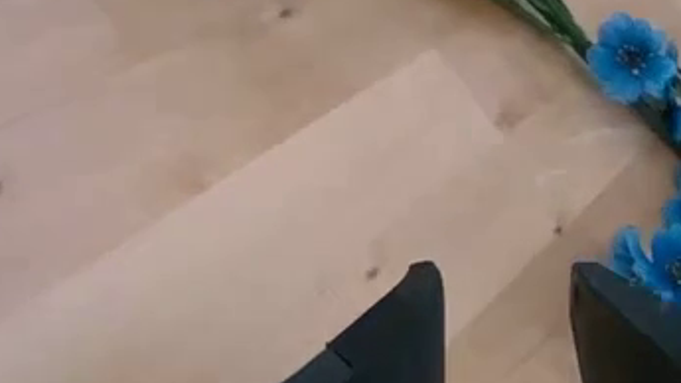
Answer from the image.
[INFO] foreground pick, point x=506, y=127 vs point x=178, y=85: Point x=178, y=85
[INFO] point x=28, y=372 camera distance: 19.9 cm
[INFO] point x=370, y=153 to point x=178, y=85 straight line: 7.2 cm
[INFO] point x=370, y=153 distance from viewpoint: 25.0 cm
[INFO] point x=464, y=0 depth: 28.3 cm
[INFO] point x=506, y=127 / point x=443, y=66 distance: 3.8 cm
